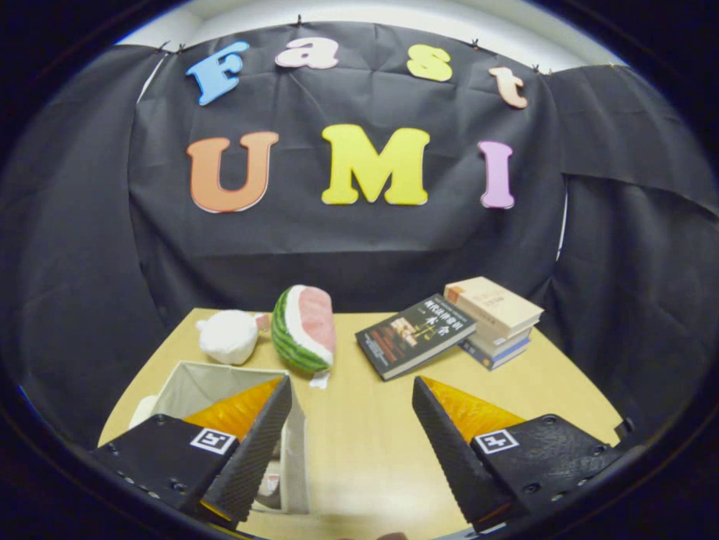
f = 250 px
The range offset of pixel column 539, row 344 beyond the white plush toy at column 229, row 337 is 8.3 centimetres.
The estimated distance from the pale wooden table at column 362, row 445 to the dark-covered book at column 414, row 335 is 31.8 centimetres.
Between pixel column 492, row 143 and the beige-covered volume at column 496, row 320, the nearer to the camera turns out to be the beige-covered volume at column 496, row 320.
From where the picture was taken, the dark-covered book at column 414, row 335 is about 56.9 centimetres away.
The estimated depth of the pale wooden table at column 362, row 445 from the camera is 33.4 centimetres.
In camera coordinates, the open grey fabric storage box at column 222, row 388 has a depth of 34.2 centimetres.
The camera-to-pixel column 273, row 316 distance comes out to 55.4 centimetres.
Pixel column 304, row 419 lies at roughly 38.6 centimetres from the camera.
